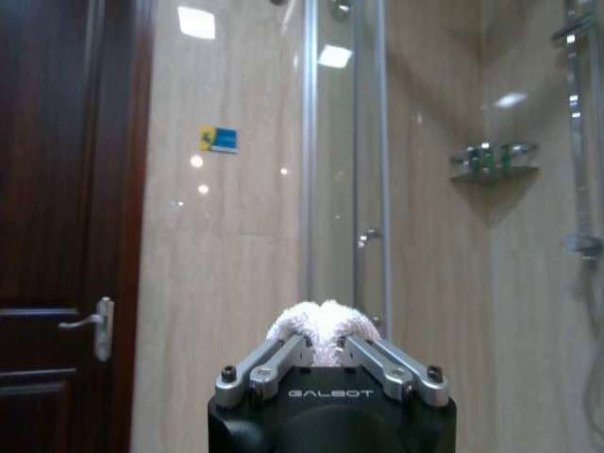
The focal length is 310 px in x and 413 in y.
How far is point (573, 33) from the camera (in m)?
1.024
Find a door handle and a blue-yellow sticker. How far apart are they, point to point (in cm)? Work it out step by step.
Door handle: at (101, 318), depth ~ 97.8 cm
Blue-yellow sticker: at (214, 139), depth ~ 105.0 cm
Gap across the image ~ 56.2 cm
Depth gap = 105.0 - 97.8 = 7.2 cm
Total distance = sqrt(gap across the image**2 + depth gap**2) = sqrt(56.2**2 + 7.2**2) = 56.7 cm
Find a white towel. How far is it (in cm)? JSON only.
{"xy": [330, 321], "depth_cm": 18.3}
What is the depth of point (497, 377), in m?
1.251
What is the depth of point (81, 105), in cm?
103.5
